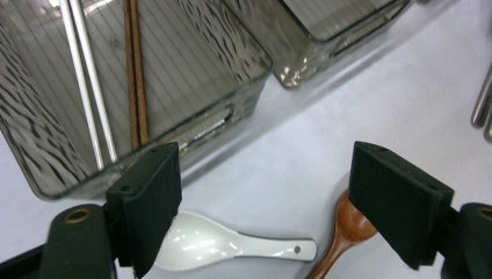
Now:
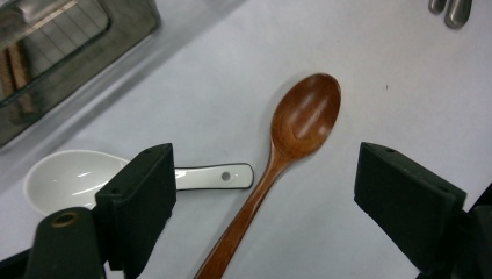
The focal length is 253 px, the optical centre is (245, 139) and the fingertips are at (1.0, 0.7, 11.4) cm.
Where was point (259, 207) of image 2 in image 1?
out of view
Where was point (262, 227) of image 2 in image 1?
out of view
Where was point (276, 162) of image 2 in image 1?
[338, 241]
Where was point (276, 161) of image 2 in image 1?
[338, 240]
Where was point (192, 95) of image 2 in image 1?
[272, 173]
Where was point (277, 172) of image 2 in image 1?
[339, 251]
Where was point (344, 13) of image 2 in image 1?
[400, 118]
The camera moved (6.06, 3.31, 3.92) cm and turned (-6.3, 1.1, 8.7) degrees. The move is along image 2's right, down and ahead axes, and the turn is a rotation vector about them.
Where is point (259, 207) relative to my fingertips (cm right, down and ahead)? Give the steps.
Match in image 1: out of view, so can't triangulate
Depth by eye ~ 17.0 cm
Right of the camera = (x - centre x) * depth / focal length = (259 - 245) * 17.0 / 253 = 0.9 cm
Down from the camera = (y - centre y) * depth / focal length = (207 - 139) * 17.0 / 253 = 4.6 cm
From the fingertips = (right, down, depth) - fingertips = (0.9, 4.6, 17.0) - (1.0, 0.7, 11.4) = (-0.1, 3.9, 5.6) cm
Between the fingers? no
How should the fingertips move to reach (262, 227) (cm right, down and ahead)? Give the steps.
Match in image 1: out of view, so can't triangulate
Depth by eye ~ 17.1 cm
Right of the camera = (x - centre x) * depth / focal length = (262 - 245) * 17.1 / 253 = 1.1 cm
Down from the camera = (y - centre y) * depth / focal length = (227 - 139) * 17.1 / 253 = 5.9 cm
From the fingertips = (right, down, depth) - fingertips = (1.1, 5.9, 17.1) - (1.0, 0.7, 11.4) = (0.1, 5.2, 5.7) cm
Between the fingers? no
